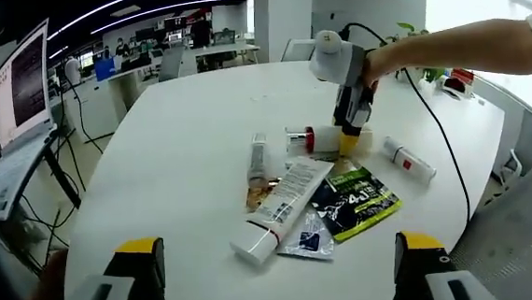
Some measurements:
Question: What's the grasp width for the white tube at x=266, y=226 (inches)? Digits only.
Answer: 1.6

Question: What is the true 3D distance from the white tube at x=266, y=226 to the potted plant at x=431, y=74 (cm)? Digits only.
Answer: 111.1

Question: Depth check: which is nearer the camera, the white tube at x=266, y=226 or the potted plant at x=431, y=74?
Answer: white tube

